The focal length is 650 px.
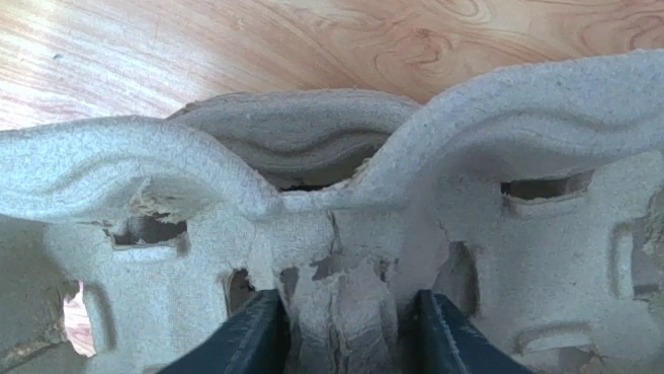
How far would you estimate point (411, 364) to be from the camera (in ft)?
0.432

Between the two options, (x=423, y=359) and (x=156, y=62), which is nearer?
(x=423, y=359)

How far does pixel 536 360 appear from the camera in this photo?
165 mm

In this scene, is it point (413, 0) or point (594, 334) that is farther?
point (413, 0)

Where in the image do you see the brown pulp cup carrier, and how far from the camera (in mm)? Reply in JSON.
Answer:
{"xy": [379, 216], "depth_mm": 125}

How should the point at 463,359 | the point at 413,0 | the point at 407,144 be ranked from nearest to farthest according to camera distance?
the point at 463,359
the point at 407,144
the point at 413,0

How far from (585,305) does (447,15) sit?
0.345 ft

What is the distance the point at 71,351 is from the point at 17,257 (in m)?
0.032

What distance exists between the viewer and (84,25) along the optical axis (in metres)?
0.226

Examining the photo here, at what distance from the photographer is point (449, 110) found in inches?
4.64

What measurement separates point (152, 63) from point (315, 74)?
0.056m

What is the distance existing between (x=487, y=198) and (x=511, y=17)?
0.287ft

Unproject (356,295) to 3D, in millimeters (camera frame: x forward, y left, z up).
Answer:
(125, -5, -21)

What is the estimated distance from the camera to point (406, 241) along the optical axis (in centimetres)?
13.1

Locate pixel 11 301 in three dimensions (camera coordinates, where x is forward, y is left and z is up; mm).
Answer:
(159, 78, -28)

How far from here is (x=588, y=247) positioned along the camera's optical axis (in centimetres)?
15.6

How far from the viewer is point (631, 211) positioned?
153 millimetres

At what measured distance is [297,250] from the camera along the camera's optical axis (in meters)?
0.125
